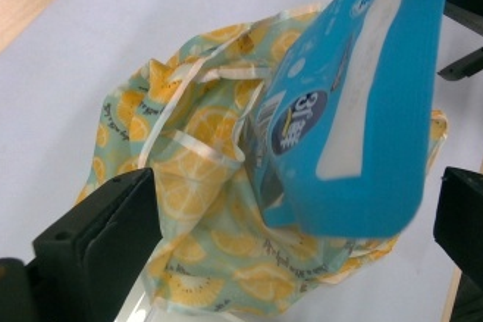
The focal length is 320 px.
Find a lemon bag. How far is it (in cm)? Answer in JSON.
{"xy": [231, 265], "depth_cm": 21.1}
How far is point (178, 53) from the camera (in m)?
0.288
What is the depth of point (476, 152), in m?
0.378
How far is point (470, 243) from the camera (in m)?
0.080
